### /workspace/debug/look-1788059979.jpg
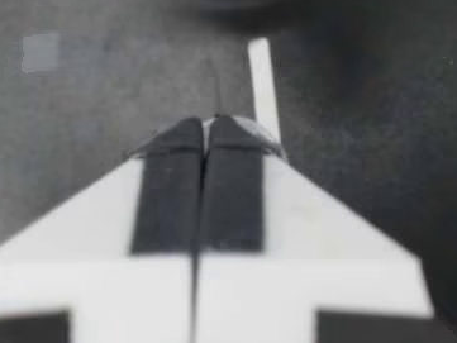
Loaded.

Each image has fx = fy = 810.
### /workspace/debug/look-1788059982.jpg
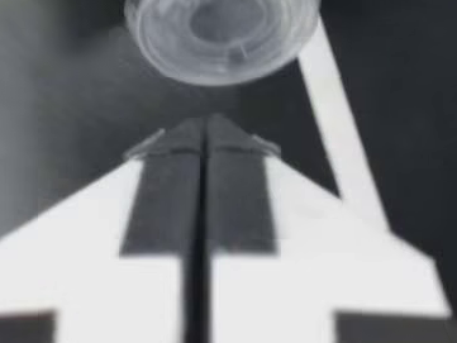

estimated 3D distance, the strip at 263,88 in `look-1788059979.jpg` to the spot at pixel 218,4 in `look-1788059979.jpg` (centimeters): 5.6
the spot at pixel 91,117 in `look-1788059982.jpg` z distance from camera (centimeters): 24.0
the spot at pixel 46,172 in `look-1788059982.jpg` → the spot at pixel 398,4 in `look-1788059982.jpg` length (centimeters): 11.3
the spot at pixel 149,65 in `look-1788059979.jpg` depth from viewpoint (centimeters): 39.1
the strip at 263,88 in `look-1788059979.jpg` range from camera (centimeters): 37.7
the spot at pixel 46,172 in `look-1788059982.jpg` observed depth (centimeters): 24.3
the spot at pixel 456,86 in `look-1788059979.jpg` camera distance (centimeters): 36.7
